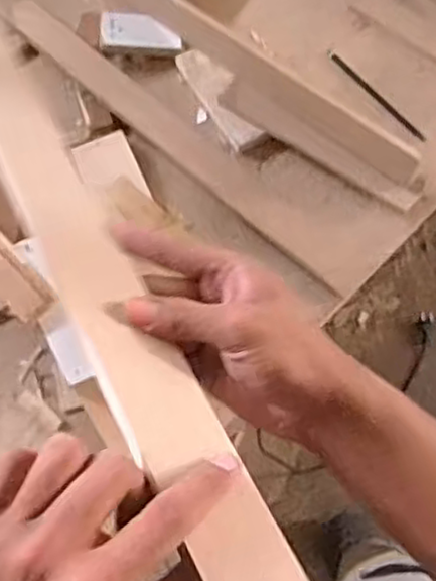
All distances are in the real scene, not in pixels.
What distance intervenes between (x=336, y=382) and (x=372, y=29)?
66.6 cm

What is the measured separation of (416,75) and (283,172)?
0.217 metres

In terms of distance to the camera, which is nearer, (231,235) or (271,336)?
(271,336)

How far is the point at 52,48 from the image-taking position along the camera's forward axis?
879 millimetres

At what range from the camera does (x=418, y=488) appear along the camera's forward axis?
39.8cm

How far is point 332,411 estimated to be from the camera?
0.392 m

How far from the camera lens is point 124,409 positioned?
1.159 ft

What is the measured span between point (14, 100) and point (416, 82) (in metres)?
0.570

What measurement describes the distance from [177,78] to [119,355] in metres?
0.596

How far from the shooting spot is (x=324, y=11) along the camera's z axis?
931 mm

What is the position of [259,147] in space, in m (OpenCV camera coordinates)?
(0.047, -0.167, 0.850)

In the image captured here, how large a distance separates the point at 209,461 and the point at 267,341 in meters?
0.071

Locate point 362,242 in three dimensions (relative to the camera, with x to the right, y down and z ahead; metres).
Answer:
(0.160, -0.053, 0.807)

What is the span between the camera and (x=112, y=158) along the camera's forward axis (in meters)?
0.835

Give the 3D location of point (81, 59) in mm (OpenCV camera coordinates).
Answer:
(-170, -284, 882)

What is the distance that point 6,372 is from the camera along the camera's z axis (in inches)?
29.98

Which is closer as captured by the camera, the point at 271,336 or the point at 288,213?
the point at 271,336

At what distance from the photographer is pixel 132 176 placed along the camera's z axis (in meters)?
0.832

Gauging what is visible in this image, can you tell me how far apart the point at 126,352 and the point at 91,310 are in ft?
0.102

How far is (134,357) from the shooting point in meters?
0.376
